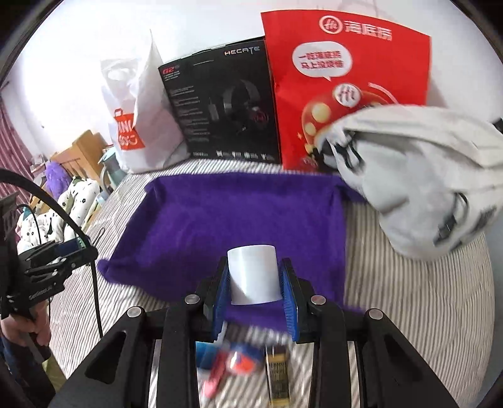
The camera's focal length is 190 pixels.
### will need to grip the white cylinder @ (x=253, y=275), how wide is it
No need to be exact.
It's about 3 cm across.

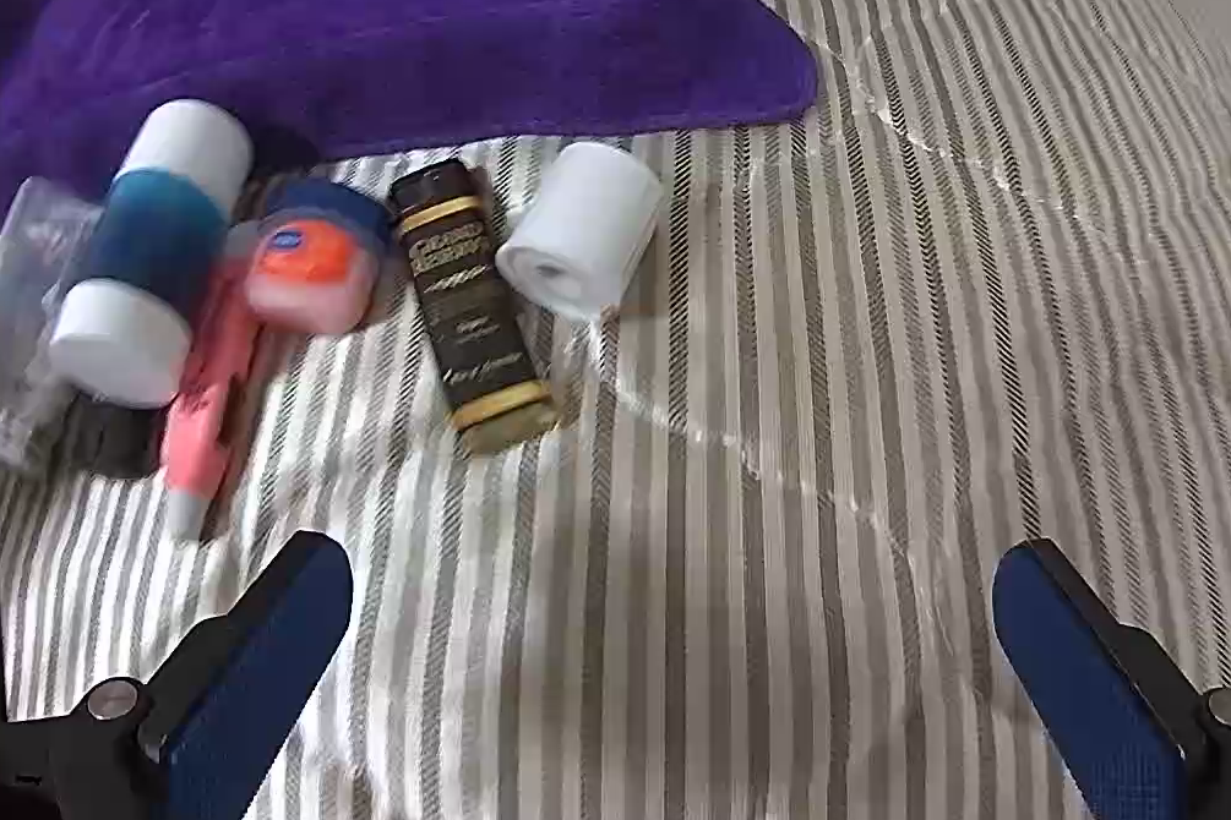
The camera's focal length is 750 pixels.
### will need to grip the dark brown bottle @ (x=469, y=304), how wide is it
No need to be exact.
It's about 2 cm across.

